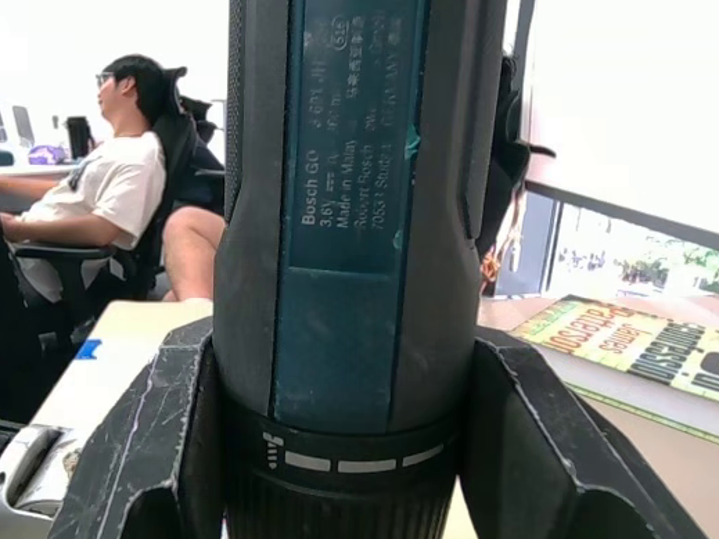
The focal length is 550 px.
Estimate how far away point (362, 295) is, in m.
0.07
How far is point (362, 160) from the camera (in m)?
0.06
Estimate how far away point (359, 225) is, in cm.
6.3
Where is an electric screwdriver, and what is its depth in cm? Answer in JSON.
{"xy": [362, 96], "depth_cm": 6.1}
